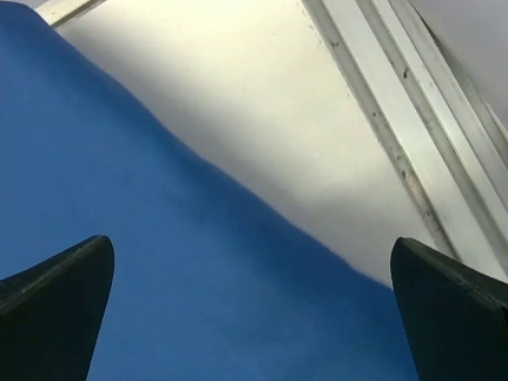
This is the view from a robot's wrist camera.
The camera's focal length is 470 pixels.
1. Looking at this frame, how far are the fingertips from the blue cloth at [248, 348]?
9.7 cm.
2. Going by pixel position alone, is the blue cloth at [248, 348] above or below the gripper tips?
Below.
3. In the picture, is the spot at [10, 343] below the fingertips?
Yes.
